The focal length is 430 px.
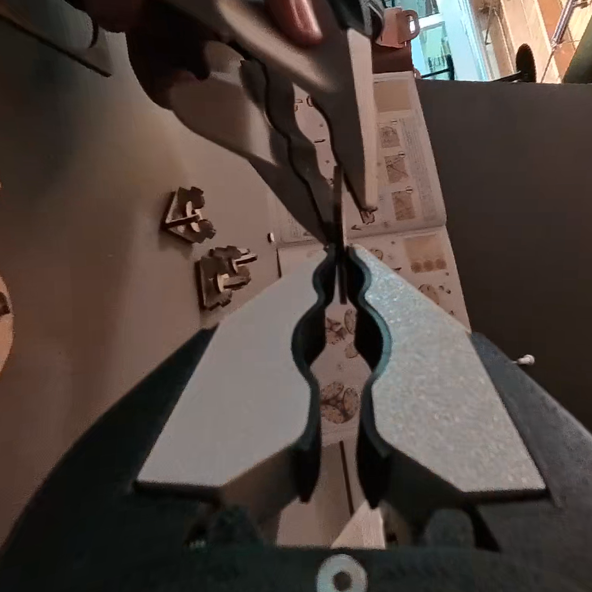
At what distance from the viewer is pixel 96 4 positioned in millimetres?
150

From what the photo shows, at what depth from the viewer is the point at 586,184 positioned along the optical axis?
0.463 metres

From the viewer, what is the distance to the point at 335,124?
0.486 ft

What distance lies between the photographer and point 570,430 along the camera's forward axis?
0.068 m

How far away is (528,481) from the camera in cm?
6.2

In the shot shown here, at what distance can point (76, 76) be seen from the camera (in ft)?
0.623

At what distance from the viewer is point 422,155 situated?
418mm

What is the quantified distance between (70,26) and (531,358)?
0.428 metres

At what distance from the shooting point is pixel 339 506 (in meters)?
0.434

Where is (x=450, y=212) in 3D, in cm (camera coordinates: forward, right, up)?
(43.7, 17.0, 9.1)

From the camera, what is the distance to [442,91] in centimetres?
47.6

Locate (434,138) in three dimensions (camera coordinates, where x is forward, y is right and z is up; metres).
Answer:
(0.458, 0.160, 0.177)

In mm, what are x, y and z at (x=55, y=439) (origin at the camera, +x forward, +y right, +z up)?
(148, -74, -45)
